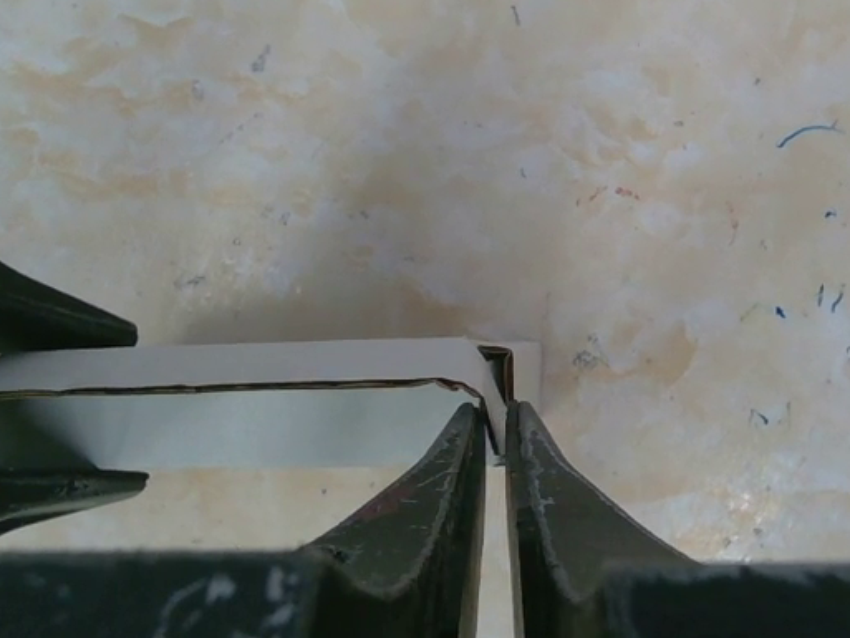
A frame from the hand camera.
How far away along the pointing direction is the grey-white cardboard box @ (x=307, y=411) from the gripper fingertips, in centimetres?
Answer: 1.0 cm.
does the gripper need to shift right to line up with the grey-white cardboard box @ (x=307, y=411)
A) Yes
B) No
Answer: B
